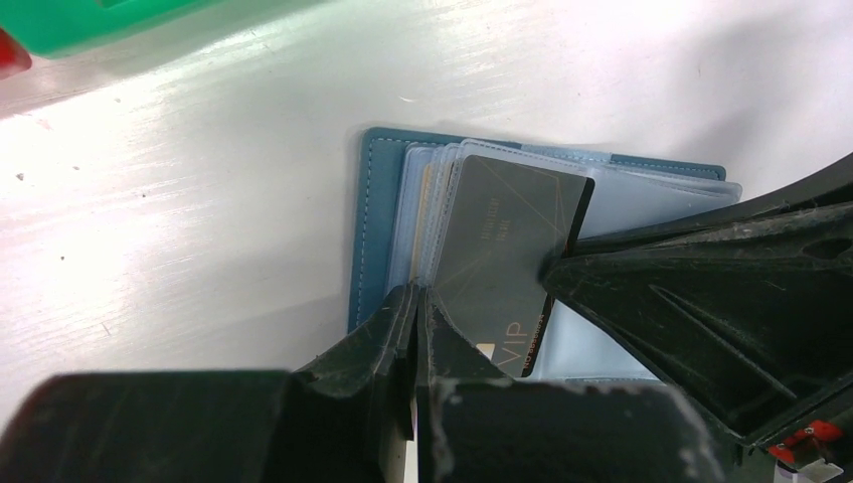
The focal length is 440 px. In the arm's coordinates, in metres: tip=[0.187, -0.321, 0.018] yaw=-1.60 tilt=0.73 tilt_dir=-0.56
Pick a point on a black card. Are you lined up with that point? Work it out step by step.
Black card: at (519, 203)
Going straight down, the gripper lands at: (406, 284)
Offset right in the picture ≈ 0.036 m
Offset up in the picture ≈ 0.029 m
Picture right, in the arm's axes = (cos(yaw), sin(yaw)) = (cos(-1.60), sin(-1.60)) = (-0.029, -1.000)
Picture up, in the arm's axes = (-sin(yaw), cos(yaw)) = (1.000, -0.029)
Move = offset right × picture right + offset up × picture up = 0.036 × (-0.029, -1.000) + 0.029 × (1.000, -0.029) = (0.028, -0.037) m
Target = tip + move = (0.187, -0.321) + (0.028, -0.037) = (0.215, -0.358) m
Length of the move = √(0.028² + (-0.037)²) = 0.046 m
Lined up (within 0.02 m)? 0.046 ≥ 0.02, so no
